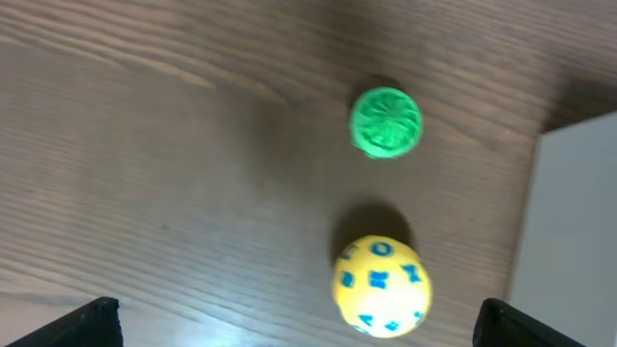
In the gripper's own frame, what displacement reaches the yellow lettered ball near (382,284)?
Right: 5.6 centimetres, then down: 8.1 centimetres, then forward: 10.7 centimetres
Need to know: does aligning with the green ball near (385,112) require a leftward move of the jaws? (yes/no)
No
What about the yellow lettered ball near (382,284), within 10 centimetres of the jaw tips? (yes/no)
No
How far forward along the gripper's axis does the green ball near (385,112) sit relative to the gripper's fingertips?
19.7 centimetres
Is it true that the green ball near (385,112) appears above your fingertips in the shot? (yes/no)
Yes
